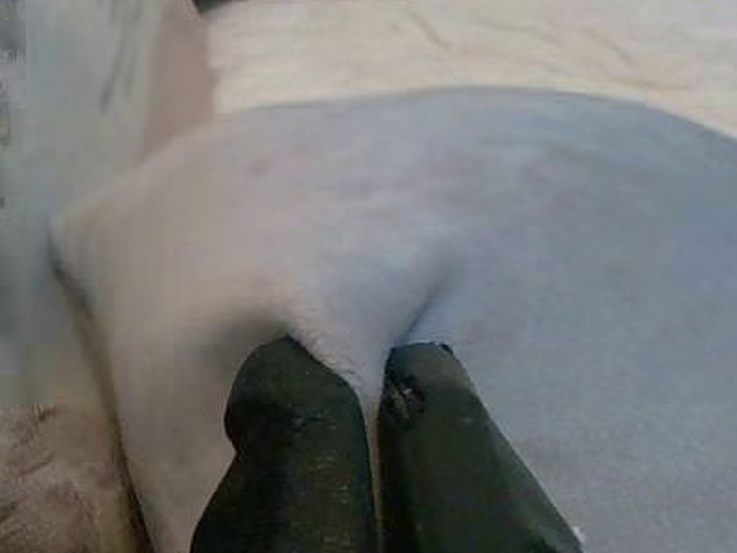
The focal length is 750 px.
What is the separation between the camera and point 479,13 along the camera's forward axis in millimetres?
935

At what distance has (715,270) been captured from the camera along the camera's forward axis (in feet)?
0.49

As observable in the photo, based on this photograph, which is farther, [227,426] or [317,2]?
[317,2]

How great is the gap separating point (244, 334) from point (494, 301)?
0.123ft

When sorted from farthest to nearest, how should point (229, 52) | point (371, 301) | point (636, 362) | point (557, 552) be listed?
1. point (229, 52)
2. point (636, 362)
3. point (371, 301)
4. point (557, 552)

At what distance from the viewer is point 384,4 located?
0.98 metres

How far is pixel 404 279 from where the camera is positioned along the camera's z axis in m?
0.10

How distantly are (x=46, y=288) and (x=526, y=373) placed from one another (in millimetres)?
174

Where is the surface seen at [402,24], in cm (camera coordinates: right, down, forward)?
(3.7, -28.9, 90.7)

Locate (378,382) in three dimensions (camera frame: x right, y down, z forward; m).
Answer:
(0.001, 0.012, 0.084)

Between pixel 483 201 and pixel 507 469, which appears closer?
pixel 507 469

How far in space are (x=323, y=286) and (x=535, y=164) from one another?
0.231 feet

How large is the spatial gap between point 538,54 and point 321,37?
9.46 inches

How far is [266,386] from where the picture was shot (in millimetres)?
79

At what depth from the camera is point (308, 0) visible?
3.305ft

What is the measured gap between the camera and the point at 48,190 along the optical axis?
0.855 ft

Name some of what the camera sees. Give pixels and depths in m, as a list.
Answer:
- grey cloth (531, 297): 0.118 m

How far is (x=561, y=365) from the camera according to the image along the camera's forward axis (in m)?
0.11
